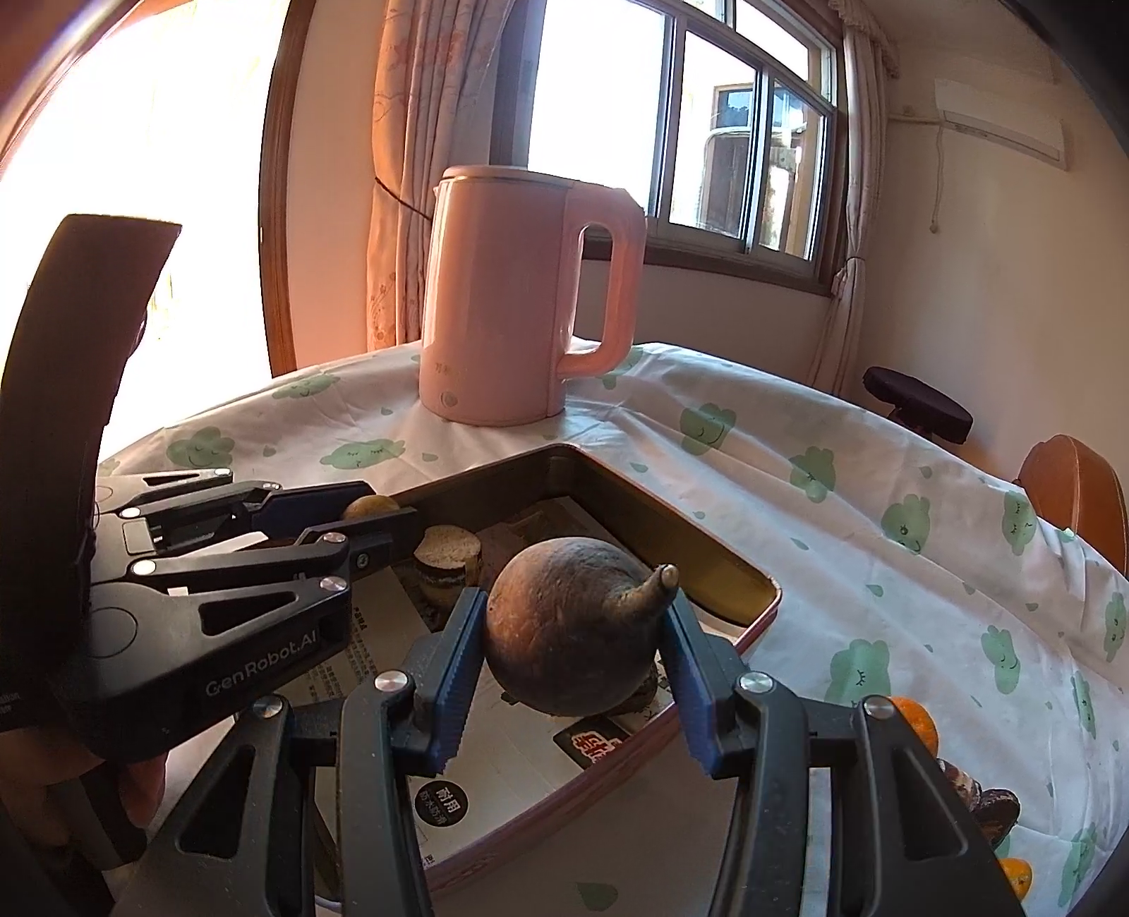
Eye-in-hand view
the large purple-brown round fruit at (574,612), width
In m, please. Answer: 0.042 meters
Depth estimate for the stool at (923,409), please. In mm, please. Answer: 1372 millimeters
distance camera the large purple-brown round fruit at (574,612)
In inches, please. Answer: 3.7 inches
